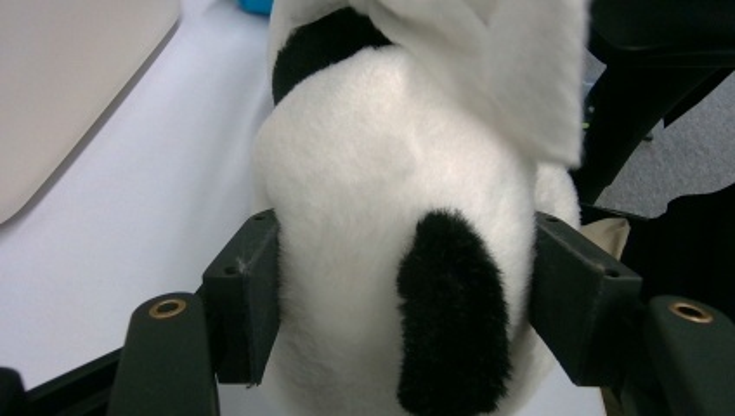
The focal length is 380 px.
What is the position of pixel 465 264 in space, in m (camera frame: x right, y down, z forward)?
(0.020, 0.012, 0.079)

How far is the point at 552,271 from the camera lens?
8.3 cm

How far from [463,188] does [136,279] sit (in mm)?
188

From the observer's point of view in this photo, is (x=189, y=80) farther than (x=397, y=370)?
Yes

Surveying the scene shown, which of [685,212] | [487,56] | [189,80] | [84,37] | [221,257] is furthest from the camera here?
[685,212]

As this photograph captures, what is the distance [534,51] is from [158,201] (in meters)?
0.213

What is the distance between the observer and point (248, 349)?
0.240 ft

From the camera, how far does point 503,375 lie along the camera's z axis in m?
0.081

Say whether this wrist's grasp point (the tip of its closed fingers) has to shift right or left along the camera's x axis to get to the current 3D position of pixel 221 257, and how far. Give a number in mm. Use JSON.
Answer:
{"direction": "left", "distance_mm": 40}

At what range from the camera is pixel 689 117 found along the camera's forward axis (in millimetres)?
1348

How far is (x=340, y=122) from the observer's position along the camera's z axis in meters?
0.092

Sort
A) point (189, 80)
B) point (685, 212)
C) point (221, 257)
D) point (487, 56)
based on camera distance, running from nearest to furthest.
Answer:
point (221, 257) → point (487, 56) → point (189, 80) → point (685, 212)

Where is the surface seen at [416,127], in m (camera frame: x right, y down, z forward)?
(0.012, -0.020, 0.091)

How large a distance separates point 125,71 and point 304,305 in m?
0.254

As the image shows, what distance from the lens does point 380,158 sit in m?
0.086

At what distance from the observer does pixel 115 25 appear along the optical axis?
238 mm

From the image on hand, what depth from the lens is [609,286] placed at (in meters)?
0.069

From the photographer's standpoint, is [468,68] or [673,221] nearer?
[468,68]

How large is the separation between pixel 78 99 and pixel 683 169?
1553 mm

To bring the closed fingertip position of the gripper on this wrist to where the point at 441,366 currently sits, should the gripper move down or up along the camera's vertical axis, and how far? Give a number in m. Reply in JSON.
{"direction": "down", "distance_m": 0.027}

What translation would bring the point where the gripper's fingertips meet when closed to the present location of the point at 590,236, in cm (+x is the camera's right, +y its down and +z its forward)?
(21.9, 2.2, 27.2)

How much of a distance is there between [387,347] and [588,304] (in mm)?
42

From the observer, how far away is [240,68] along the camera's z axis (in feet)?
0.955

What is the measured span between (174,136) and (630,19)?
0.387 metres

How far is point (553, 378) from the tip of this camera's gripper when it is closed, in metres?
0.141

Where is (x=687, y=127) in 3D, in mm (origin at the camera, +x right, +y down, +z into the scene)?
(1128, -285, 1318)

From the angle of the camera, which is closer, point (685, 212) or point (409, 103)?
point (409, 103)
